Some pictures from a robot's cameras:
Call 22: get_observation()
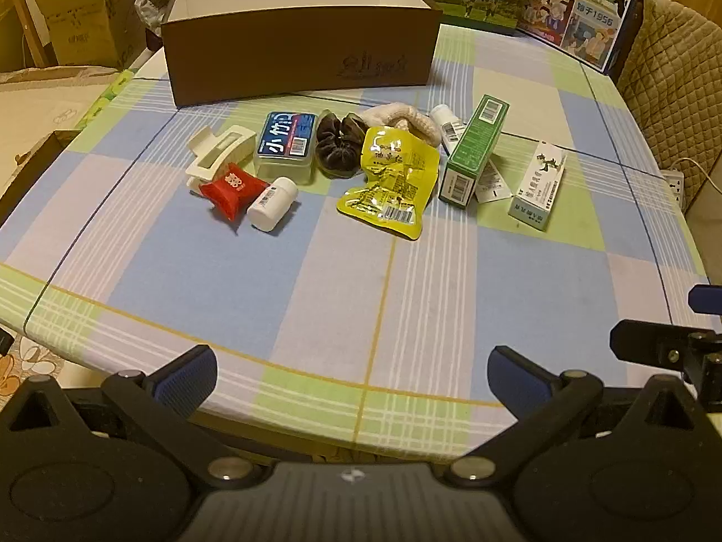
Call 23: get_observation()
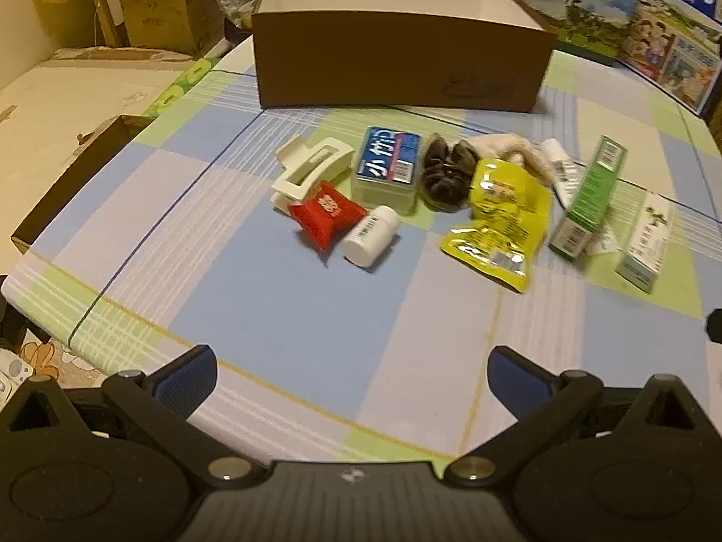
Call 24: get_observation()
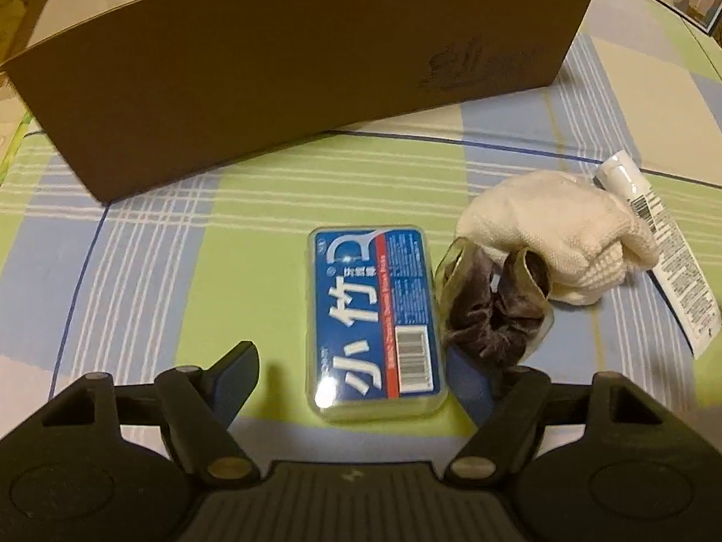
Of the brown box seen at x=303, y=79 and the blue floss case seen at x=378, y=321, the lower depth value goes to the blue floss case.
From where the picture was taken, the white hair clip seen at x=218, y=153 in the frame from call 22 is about 393 millimetres away.
